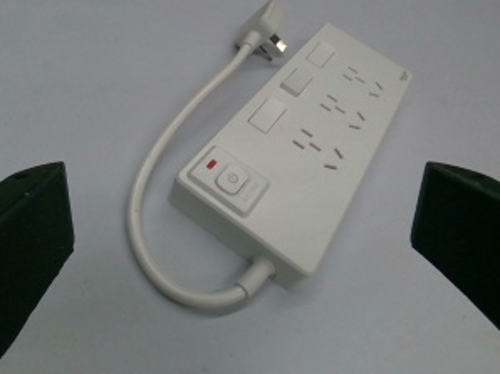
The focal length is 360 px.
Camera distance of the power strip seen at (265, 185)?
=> Its depth is about 19.8 cm.
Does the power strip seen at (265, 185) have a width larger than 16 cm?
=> no
